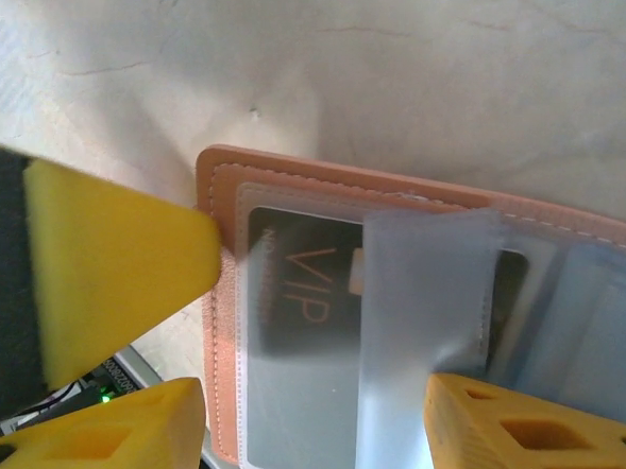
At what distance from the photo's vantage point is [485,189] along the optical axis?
83 mm

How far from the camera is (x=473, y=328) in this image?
82 mm

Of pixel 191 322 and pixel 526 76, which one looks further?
pixel 191 322

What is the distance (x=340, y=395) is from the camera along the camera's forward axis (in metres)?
0.098

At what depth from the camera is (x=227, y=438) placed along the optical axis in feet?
0.411

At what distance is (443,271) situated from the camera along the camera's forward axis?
0.080m

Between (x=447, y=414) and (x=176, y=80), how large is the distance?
4.97 inches

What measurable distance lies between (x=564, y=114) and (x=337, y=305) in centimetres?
5.5

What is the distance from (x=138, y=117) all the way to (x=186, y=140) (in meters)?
0.032

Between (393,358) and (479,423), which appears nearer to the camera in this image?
(479,423)

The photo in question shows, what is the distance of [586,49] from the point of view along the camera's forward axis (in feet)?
0.214

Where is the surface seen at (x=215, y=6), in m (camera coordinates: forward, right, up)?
(0.116, -0.027, 0.063)

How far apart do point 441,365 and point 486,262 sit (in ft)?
0.083

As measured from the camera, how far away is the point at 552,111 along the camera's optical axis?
0.071 metres

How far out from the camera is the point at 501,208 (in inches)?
2.91

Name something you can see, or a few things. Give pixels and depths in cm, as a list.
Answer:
- card holder (290, 169): 8.6 cm

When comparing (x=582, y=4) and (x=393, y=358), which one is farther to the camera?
(x=393, y=358)

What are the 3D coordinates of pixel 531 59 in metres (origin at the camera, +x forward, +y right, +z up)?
(0.071, 0.037, 0.029)
